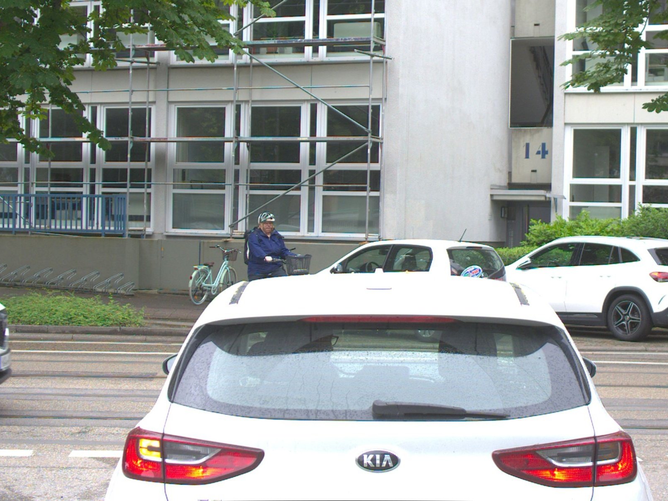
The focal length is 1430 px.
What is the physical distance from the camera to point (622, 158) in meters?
38.4

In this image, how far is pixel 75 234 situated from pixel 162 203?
87.1 inches

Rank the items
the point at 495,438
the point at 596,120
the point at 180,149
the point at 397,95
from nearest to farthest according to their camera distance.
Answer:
the point at 495,438, the point at 397,95, the point at 180,149, the point at 596,120

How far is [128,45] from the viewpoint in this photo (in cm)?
2658

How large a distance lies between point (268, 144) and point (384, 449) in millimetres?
31881

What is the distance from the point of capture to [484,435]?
4.08m

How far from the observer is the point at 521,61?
3655cm

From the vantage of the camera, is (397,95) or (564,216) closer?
(397,95)

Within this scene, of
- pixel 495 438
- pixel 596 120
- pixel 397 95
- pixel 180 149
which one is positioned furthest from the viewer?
pixel 596 120

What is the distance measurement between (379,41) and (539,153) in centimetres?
869

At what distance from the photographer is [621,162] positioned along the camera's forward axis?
3857 cm

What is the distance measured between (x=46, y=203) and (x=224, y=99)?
16.9 feet

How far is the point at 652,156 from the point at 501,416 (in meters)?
31.4

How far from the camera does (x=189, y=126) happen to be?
1257 inches

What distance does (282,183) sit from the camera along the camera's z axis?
3635 centimetres

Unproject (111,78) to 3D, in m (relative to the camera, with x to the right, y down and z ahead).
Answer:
(-5.07, -3.89, 32.62)

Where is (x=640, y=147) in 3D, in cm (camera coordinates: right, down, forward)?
(745, -249, 3475)

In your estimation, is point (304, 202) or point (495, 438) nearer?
point (495, 438)

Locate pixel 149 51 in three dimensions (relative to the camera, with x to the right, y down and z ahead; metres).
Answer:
(-4.09, -4.38, 31.67)

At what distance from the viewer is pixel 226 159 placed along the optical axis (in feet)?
111

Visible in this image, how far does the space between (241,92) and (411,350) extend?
89.6 feet

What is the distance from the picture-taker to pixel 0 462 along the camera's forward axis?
9.64 m

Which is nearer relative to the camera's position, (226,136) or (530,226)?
(226,136)
